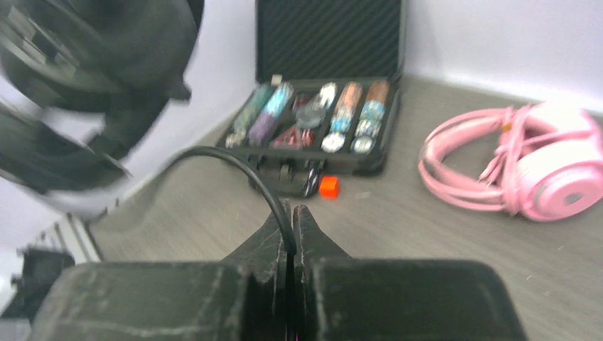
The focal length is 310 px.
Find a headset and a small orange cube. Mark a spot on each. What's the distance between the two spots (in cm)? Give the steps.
Headset: pixel (94, 53), depth ≈ 11.7 cm
Small orange cube: pixel (329, 184), depth ≈ 50.3 cm
Difference across the image ≈ 14.5 cm
Depth difference = 50.3 − 11.7 = 38.6 cm
Straight-line distance = √(difference across the image² + depth difference²) = √(14.5² + 38.6²) = 41.2 cm
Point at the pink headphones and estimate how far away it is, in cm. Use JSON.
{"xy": [541, 179], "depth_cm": 34.4}
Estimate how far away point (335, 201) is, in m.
0.509
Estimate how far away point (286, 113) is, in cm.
62.4
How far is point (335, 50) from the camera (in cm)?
65.1
